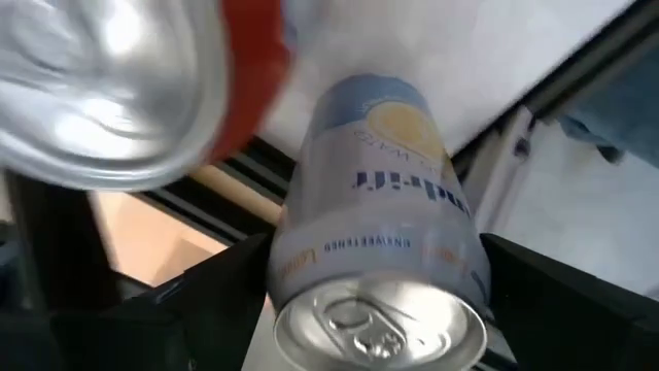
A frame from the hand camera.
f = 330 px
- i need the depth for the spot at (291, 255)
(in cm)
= 8.0
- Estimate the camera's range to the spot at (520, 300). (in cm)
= 8.1
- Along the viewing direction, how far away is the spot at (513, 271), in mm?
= 83
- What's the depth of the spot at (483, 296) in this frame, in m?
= 0.076
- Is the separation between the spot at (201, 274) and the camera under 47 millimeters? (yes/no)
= No
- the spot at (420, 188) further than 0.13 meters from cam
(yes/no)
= No
